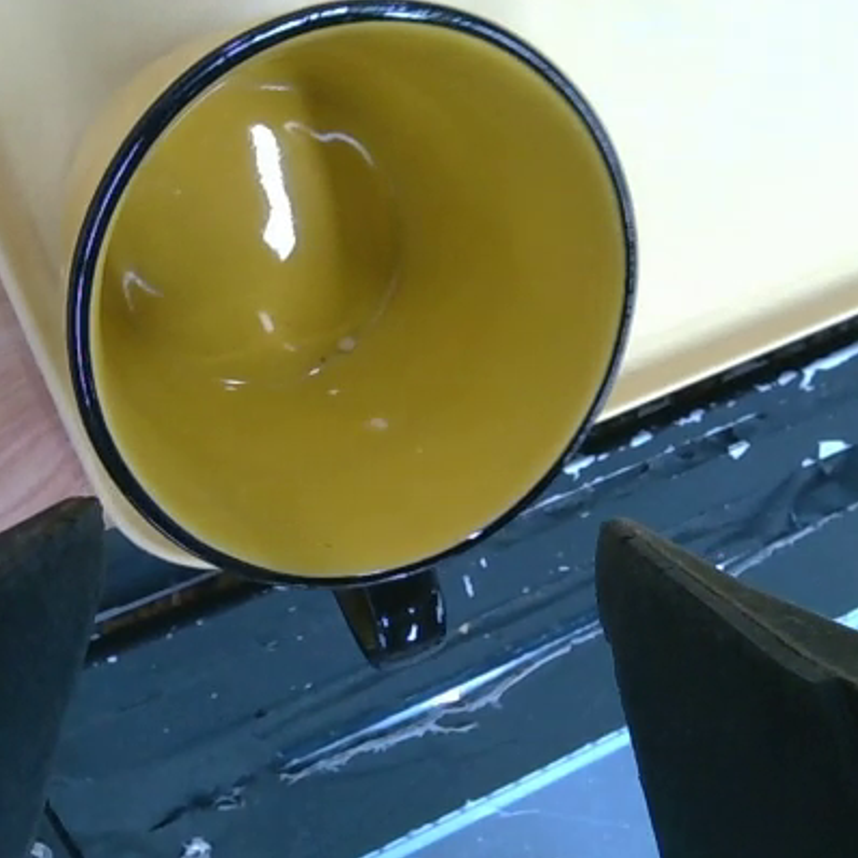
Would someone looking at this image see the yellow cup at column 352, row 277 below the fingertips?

No

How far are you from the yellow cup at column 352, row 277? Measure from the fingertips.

Approx. 2.9 inches

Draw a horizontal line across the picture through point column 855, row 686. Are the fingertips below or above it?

Above

